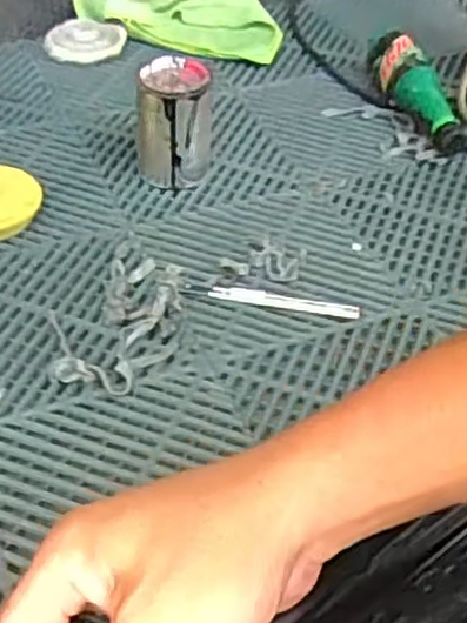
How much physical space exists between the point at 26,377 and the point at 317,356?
23.8cm

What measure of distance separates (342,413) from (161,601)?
0.087 meters

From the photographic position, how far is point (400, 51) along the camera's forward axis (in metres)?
0.917

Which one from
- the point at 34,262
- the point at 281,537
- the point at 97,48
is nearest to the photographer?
the point at 281,537

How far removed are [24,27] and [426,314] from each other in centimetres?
65.6

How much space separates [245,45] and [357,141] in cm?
21.3

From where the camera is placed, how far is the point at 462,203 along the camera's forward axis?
2.758ft

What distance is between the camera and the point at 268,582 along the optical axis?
254mm

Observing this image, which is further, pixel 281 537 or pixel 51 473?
pixel 51 473

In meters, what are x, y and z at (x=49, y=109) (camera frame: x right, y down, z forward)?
(-0.201, -0.217, 0.916)

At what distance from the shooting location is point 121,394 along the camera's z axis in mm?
625

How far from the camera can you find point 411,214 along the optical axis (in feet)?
2.696

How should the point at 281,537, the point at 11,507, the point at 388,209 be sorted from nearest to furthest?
1. the point at 281,537
2. the point at 11,507
3. the point at 388,209

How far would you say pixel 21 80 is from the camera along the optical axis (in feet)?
3.139

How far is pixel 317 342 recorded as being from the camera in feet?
2.263

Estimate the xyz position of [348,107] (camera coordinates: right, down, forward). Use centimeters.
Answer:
(12.9, -22.5, 94.7)

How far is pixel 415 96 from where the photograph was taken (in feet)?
2.975

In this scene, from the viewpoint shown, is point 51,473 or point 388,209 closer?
point 51,473

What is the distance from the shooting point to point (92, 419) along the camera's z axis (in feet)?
1.998

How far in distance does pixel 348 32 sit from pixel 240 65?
0.522 feet

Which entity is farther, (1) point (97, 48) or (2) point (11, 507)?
(1) point (97, 48)

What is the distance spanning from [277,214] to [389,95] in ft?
0.771

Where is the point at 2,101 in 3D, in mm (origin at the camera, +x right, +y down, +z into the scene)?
(-254, -228, 921)
